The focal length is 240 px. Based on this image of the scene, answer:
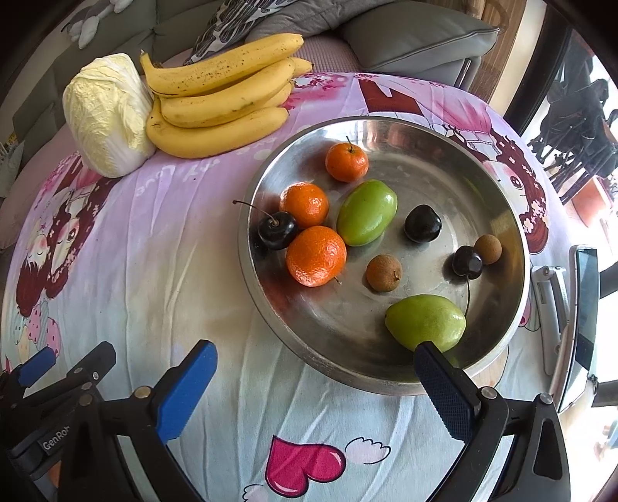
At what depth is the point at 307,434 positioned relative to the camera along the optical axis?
0.131 m

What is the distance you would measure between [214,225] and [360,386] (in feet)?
0.551

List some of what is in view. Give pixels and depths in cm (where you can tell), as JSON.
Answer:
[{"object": "pale lilac-and-white cartoon-print cloth", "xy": [162, 278], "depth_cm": 17.6}, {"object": "grey cushioned sofa", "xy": [421, 39]}]

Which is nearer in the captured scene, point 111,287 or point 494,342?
point 494,342

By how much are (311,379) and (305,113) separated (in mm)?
286

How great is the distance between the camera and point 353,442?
0.127m

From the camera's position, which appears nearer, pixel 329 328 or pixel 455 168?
pixel 329 328

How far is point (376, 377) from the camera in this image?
0.122 meters

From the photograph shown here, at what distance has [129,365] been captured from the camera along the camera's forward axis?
0.147 meters

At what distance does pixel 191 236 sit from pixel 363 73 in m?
0.388

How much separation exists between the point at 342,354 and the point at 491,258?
5.70 inches

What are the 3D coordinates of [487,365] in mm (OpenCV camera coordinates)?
(114, 61, 116)

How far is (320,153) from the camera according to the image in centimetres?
19.8

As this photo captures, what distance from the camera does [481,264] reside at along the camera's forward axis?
15.5 cm

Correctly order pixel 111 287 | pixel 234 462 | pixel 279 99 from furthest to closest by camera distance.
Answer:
pixel 279 99 > pixel 111 287 > pixel 234 462

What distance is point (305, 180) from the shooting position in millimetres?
199

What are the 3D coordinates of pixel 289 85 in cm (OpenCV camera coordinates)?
(-3.2, -24.7, 24.1)

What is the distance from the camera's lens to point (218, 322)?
0.529ft
